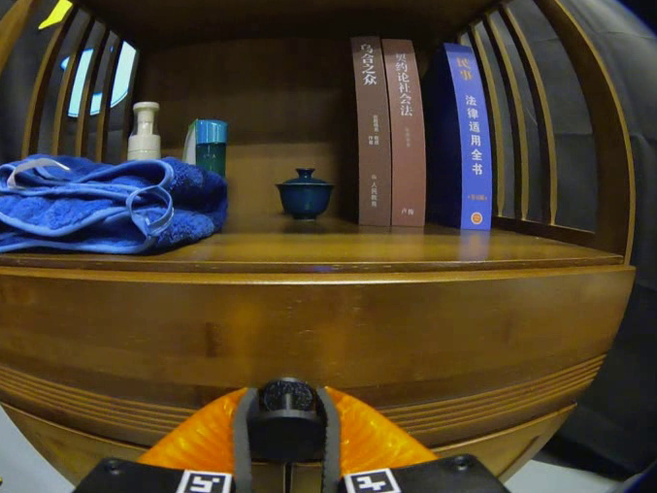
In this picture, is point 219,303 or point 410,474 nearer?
point 410,474

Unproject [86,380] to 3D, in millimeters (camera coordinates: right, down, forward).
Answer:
(-133, 86, 124)

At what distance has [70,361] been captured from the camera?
122mm

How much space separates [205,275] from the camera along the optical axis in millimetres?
138

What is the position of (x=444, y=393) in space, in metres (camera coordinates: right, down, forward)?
(0.068, 0.092, 0.152)

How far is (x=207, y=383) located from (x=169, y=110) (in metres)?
0.489

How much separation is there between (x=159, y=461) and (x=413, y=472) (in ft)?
0.253

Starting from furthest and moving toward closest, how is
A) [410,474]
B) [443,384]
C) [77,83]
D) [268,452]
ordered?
[77,83] → [443,384] → [268,452] → [410,474]

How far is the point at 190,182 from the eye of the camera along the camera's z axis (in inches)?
7.96

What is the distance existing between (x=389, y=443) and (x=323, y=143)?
18.32 inches

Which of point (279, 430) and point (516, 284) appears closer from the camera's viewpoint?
point (279, 430)

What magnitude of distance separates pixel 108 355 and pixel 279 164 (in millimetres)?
405

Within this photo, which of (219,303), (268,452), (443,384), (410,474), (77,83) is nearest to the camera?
(410,474)

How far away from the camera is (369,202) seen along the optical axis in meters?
0.338

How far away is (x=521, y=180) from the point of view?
0.311 metres

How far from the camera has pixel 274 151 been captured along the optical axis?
18.31 inches

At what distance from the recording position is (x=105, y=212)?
5.81 inches

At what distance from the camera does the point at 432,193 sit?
16.09 inches

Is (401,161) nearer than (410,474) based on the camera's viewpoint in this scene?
No

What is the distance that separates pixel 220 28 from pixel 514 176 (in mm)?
500

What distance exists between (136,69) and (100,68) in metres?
0.095

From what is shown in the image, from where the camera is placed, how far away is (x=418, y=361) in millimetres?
146

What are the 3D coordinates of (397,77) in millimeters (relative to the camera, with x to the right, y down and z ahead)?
(86, -224, 314)
